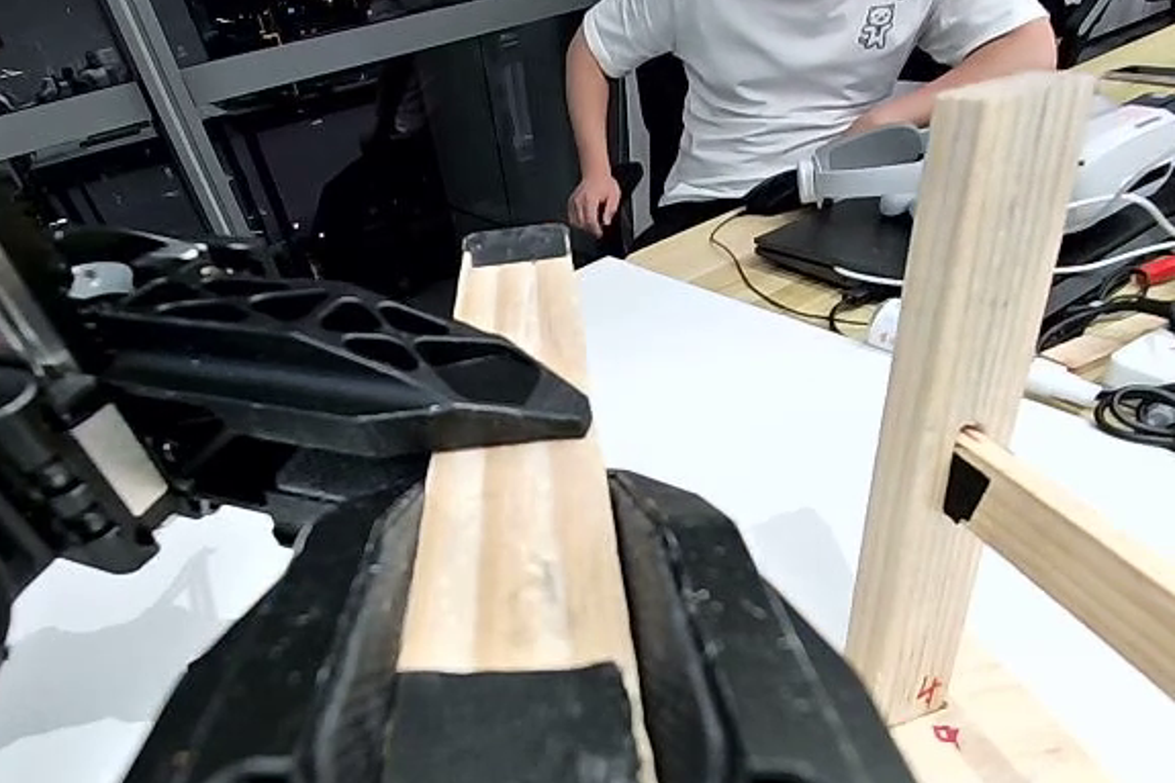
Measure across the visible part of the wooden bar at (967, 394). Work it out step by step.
Actual size ≈ 3.9 cm
Edges: (891, 378), (1019, 406)
Size in the image = √((1019 - 891)² + (406 - 378)²) = 131 px
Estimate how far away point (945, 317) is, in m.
0.175
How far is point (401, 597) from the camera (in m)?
0.082
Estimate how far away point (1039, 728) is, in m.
0.231
